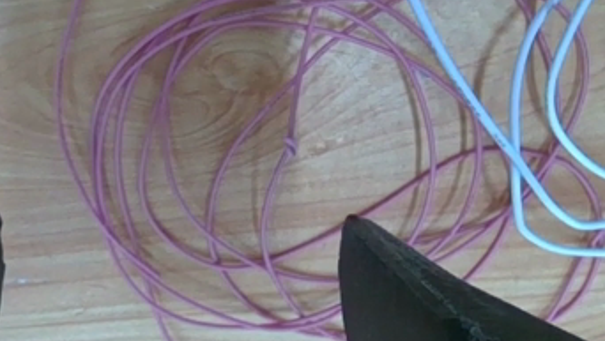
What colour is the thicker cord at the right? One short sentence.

The thicker cord is light blue.

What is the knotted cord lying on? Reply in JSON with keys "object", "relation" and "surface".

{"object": "knotted cord", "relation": "on", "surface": "wooden surface"}

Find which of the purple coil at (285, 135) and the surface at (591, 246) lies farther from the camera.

the surface at (591, 246)

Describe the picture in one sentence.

A loosely coiled, thin pinkish-purple cord with a small knot lies on a wood-grain surface beside a thicker light blue cord, with a dark gripper finger poking in at the bottom.

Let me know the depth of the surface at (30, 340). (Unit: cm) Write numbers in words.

nineteen centimetres

